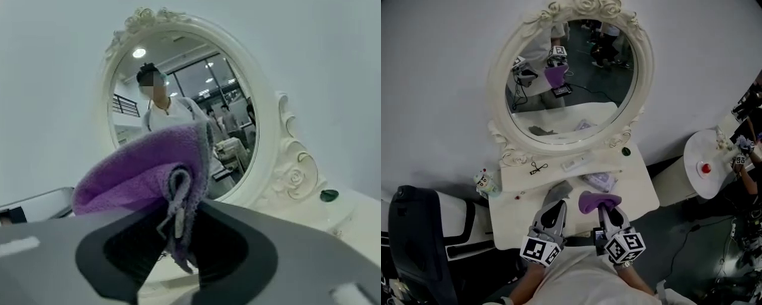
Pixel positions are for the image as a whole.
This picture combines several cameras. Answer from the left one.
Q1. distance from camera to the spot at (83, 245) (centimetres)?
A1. Roughly 4.9 centimetres.

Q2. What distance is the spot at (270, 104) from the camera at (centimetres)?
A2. Looks like 38.7 centimetres.

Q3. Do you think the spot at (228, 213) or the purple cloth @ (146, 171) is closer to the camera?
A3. The nearer one is the spot at (228, 213).

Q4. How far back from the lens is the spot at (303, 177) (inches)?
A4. Somewhere near 16.0 inches.

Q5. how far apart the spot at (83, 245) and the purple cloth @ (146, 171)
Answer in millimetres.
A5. My estimate is 62 millimetres.

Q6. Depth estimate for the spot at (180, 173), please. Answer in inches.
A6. About 4.0 inches.

